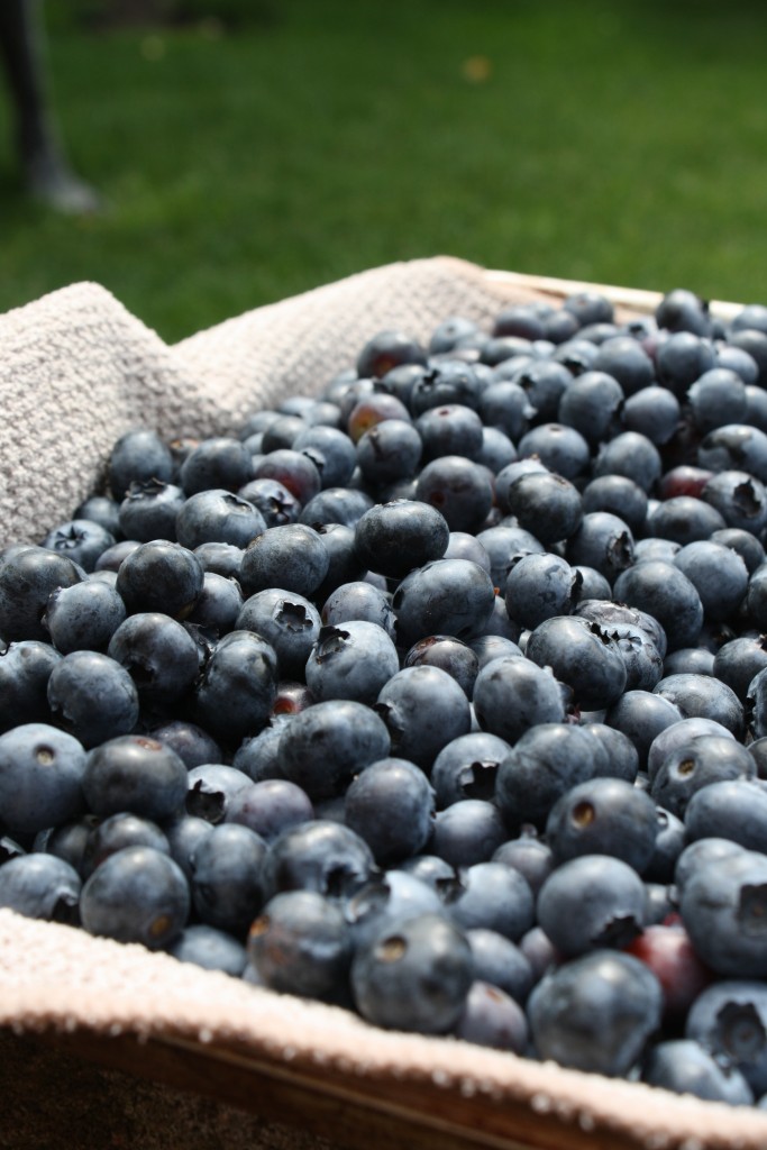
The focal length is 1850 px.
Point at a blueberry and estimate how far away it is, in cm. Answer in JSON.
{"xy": [595, 1013], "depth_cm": 20.7}
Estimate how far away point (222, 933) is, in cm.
23.6
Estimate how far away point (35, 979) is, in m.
0.221
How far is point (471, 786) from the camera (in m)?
0.250
